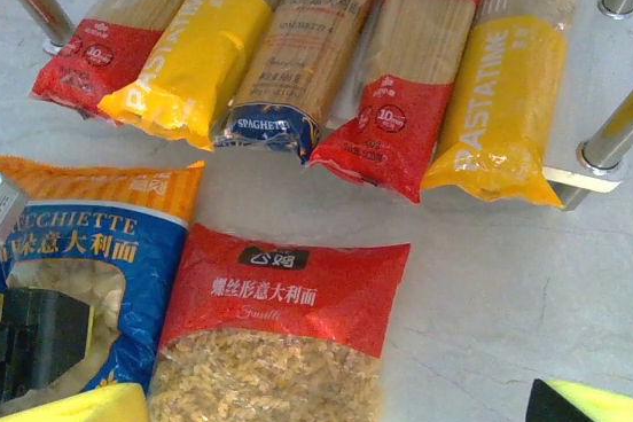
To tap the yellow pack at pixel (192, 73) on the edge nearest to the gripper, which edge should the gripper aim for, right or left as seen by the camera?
right
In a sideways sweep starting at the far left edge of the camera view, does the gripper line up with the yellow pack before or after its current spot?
before
